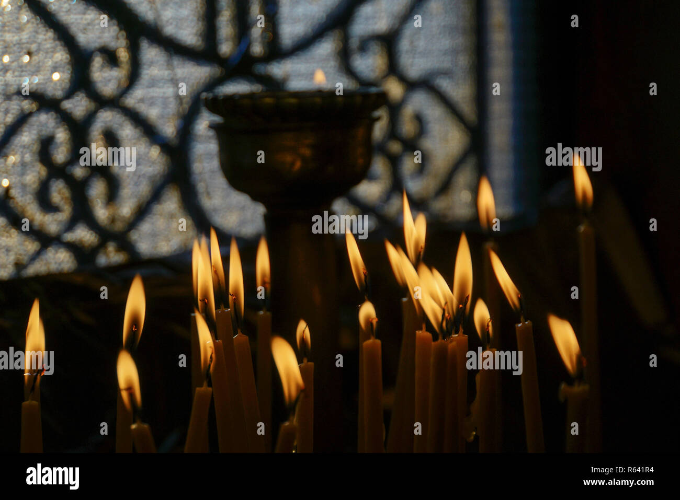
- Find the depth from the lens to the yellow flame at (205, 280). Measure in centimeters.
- Roughly 49.0 centimeters from the viewpoint.
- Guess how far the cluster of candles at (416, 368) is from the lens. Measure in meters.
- 0.459 meters, roughly.
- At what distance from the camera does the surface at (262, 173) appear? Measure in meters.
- I'd say 0.509 meters.
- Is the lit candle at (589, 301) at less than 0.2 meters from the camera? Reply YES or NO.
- NO.
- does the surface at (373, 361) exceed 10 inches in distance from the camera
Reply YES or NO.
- YES.
